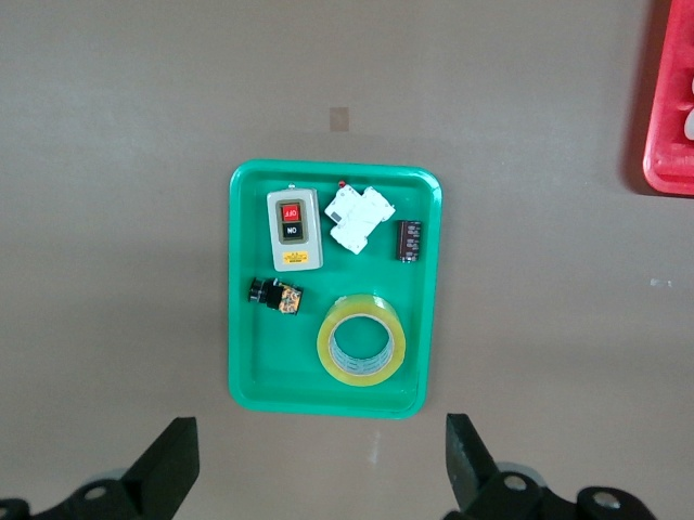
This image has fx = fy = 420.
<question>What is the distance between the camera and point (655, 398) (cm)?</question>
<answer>About 57.6 centimeters.</answer>
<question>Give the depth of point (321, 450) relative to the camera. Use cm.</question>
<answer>About 60.4 centimeters.</answer>
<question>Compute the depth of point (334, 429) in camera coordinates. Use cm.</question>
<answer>About 59.8 centimeters.</answer>
